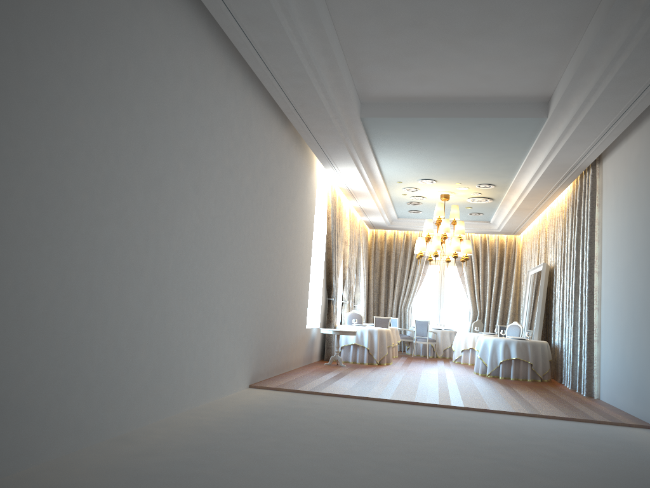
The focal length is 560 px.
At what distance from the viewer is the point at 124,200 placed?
473 centimetres

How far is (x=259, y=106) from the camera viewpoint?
26.4ft

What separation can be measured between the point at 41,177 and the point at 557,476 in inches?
176

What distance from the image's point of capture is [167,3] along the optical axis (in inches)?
208

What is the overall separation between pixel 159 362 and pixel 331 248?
7.98 meters

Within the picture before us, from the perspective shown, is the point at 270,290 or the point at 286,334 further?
the point at 286,334

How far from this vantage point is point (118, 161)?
461 cm

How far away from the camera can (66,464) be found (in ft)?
12.8

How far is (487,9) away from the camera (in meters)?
6.20

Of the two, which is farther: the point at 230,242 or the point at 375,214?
the point at 375,214

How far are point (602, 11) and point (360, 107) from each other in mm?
4067

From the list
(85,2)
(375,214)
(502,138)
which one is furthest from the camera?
(375,214)

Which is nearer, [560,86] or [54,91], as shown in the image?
[54,91]

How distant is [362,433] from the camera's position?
563 centimetres

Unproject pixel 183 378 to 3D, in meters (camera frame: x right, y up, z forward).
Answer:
(-1.51, -1.43, 6.00)

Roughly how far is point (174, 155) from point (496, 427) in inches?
183

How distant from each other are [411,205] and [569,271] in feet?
18.1

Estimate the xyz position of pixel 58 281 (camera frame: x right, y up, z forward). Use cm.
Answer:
(-187, -26, 395)

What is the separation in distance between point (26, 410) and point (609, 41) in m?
6.48

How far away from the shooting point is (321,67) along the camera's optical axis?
7195mm

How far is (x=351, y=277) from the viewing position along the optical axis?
15892 millimetres

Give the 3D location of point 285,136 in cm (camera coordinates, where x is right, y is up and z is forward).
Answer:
(-66, 180, 941)

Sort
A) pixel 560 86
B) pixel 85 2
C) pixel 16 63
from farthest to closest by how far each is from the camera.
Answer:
pixel 560 86 → pixel 85 2 → pixel 16 63
